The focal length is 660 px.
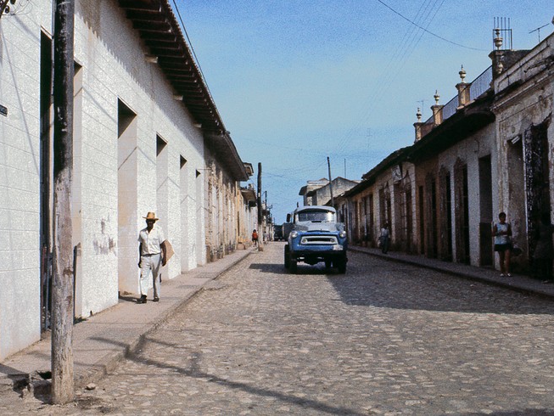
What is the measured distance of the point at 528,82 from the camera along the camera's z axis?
46.1 feet

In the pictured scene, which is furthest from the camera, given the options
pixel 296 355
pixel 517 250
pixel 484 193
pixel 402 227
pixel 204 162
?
pixel 402 227

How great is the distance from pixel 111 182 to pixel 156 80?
4.34 m

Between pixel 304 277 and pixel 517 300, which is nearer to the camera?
pixel 517 300

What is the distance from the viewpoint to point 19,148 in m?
6.31

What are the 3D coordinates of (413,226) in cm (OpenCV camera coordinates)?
(571, 76, 2732)

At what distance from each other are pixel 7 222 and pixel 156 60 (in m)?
7.25

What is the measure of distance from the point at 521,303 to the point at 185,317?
521 cm

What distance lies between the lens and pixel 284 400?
15.5 ft

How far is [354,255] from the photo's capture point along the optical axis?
30280 millimetres

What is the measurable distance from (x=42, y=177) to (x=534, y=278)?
10379 mm

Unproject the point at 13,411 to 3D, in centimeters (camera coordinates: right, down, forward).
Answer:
(-180, 139, 454)

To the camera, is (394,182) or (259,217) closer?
(394,182)

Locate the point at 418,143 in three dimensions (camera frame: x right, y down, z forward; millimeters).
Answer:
(4997, -2259, 23030)

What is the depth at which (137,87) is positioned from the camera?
11753mm

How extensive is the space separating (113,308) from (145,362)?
358 centimetres

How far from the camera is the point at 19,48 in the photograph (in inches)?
251

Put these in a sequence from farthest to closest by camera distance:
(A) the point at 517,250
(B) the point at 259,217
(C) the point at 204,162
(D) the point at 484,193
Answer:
1. (B) the point at 259,217
2. (C) the point at 204,162
3. (D) the point at 484,193
4. (A) the point at 517,250

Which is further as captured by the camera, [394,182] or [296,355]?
[394,182]

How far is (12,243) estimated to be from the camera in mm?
6096

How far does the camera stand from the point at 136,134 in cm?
1156

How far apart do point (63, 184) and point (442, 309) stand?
21.1 feet

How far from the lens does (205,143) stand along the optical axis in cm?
2287
